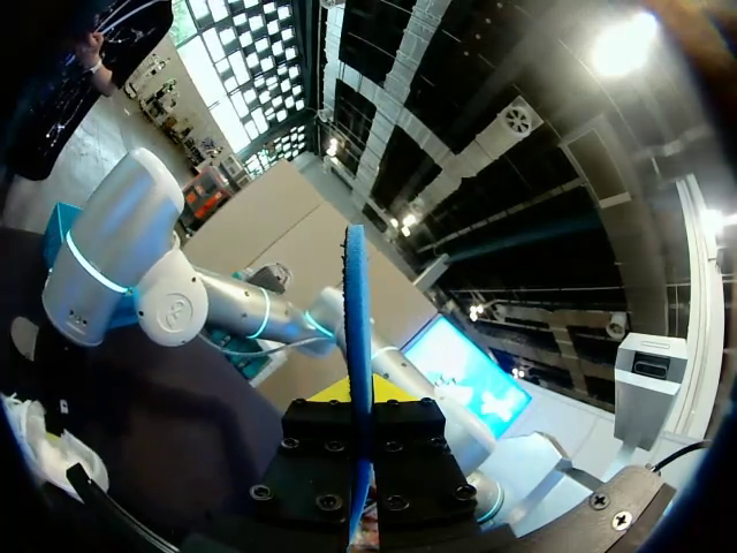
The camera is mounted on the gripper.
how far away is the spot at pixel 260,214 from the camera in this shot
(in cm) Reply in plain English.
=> In this image, the depth of the spot at pixel 260,214 is roughly 228 cm.
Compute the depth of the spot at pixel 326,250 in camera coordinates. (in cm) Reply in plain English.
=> The spot at pixel 326,250 sits 227 cm from the camera.
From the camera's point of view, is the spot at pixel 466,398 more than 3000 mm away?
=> No
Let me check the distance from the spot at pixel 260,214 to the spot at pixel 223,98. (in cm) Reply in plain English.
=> The 3D distance between the spot at pixel 260,214 and the spot at pixel 223,98 comes to 707 cm.
